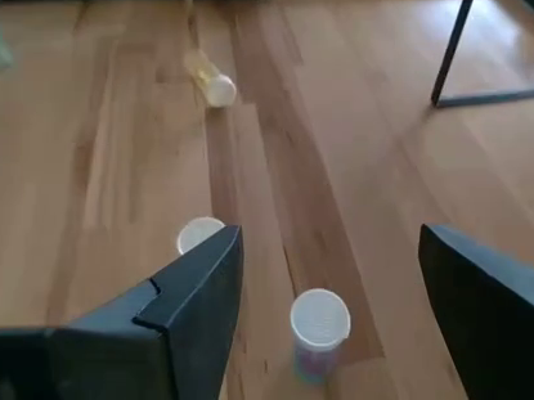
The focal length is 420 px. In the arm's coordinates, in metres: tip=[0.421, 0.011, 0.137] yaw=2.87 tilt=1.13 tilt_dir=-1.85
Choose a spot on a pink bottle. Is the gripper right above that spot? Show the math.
Pink bottle: pixel (318, 322)
Spot straight below the gripper: below the image
Gap right in the image ≈ 0.001 m
Gap up in the image ≈ 0.017 m
Image right, in the arm's axes = (cos(yaw), sin(yaw)) = (cos(2.87), sin(2.87)) = (-0.963, 0.268)
Image up, in the arm's axes = (-sin(yaw), cos(yaw)) = (-0.268, -0.963)
Move = gap right × image right + gap up × image up = 0.001 × (-0.963, 0.268) + 0.017 × (-0.268, -0.963) = (-0.006, -0.016) m
Goal = tip + move = (0.421, 0.011) + (-0.006, -0.016) = (0.415, -0.005) m
Distance to move = √((-0.006)² + (-0.016)²) = 0.017 m
Lined up (within 0.02 m)? 0.017 < 0.02, so yes
